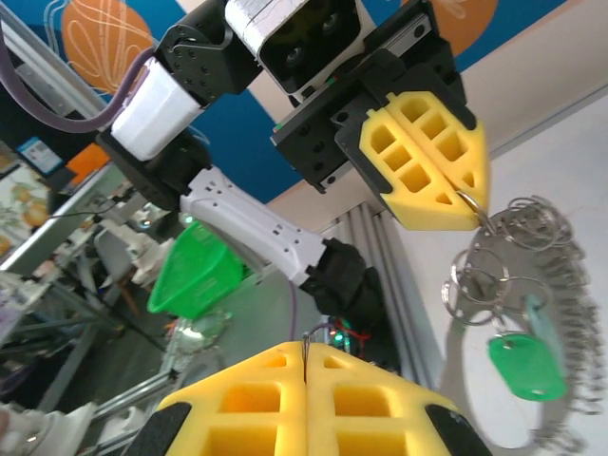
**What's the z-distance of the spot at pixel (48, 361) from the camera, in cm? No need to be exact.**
316

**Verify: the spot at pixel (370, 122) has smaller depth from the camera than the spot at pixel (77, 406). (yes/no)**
Yes

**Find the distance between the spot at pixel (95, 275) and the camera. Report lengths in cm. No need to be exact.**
366

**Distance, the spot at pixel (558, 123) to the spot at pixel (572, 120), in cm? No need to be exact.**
3

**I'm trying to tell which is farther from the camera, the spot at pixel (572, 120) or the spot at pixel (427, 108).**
spot at pixel (572, 120)

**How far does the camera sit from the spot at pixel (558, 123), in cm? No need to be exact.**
62

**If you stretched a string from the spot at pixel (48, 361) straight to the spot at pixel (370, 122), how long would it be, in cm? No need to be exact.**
389

